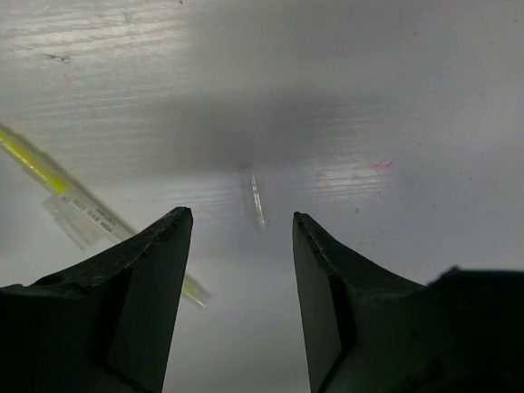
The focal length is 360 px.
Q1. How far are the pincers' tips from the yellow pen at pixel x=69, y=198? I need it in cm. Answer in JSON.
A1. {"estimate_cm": 9.4}

